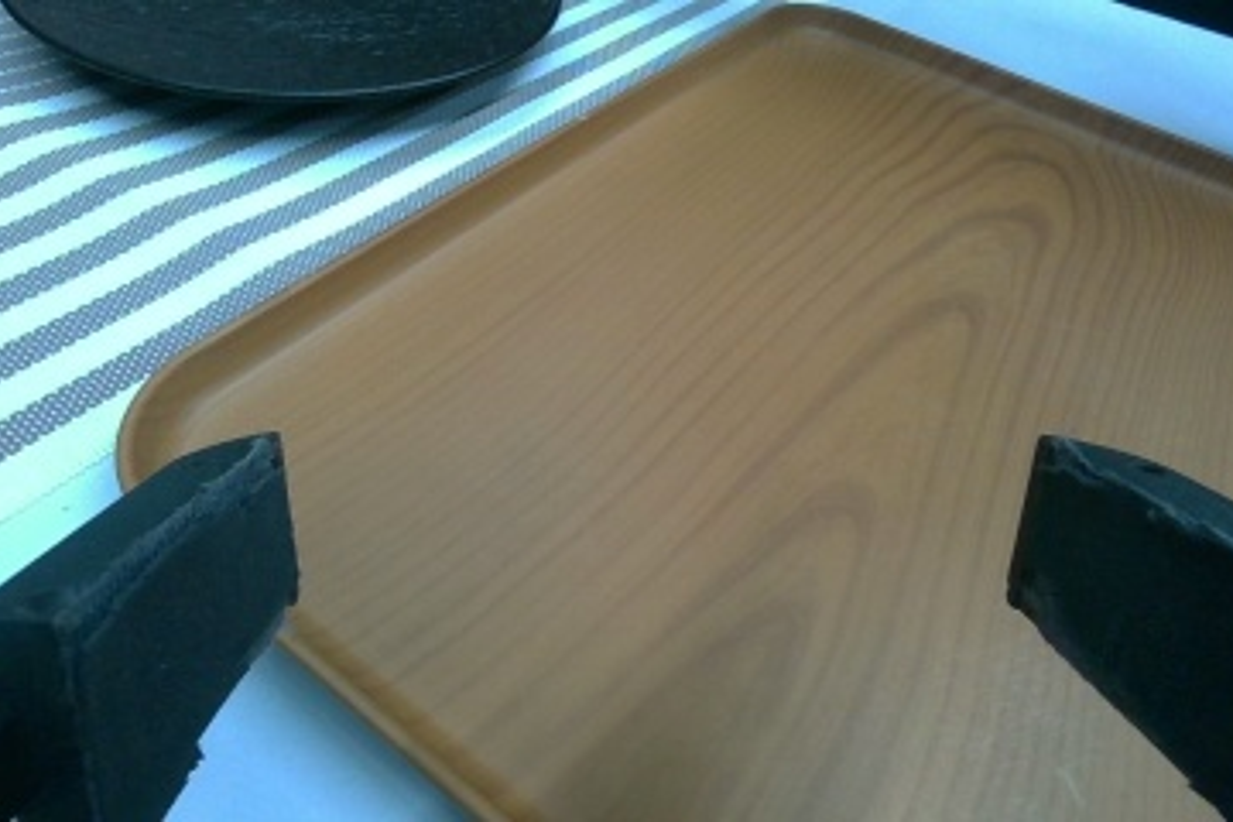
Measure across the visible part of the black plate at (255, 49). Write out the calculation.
True size ≈ 15.3 cm
Edge pixels: (63, 51), (525, 51)
Apparent size = 525 − 63 = 462 px
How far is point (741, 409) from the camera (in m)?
0.195
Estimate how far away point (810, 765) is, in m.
0.138
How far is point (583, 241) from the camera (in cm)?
23.3
